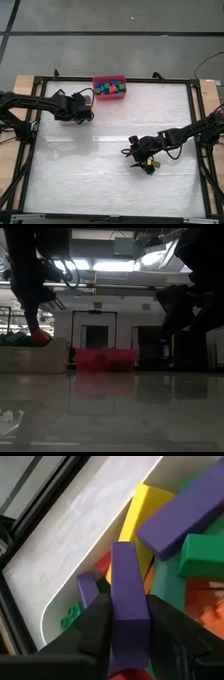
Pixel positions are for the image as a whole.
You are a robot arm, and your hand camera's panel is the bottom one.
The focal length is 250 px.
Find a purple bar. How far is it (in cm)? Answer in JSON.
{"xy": [127, 604], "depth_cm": 9.2}
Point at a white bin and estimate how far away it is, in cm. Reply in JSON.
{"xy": [66, 594], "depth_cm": 21.3}
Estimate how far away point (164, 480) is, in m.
0.181
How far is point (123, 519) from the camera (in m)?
0.186
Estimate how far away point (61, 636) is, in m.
0.069
